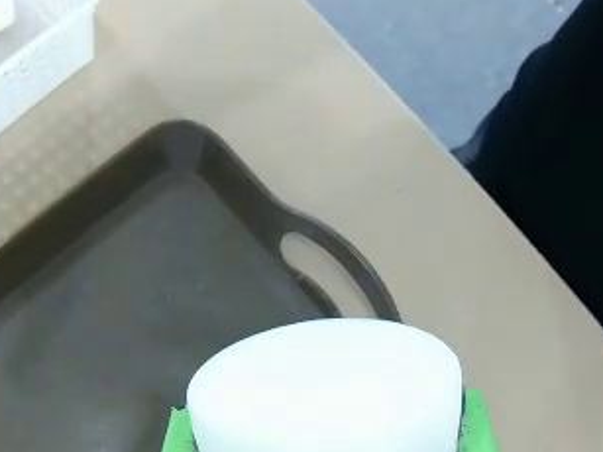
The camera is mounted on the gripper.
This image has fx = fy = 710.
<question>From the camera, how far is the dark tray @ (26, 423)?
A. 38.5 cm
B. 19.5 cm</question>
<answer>A</answer>
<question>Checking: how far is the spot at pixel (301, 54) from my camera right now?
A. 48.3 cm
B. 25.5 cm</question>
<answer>A</answer>
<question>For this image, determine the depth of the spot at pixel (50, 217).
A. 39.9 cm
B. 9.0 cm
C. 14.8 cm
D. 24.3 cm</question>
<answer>A</answer>
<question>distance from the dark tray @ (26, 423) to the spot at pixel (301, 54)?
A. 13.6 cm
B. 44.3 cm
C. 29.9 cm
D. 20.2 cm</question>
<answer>C</answer>
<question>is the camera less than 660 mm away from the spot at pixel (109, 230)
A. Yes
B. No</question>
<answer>A</answer>
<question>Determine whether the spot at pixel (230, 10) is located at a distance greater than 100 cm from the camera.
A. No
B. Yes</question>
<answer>A</answer>
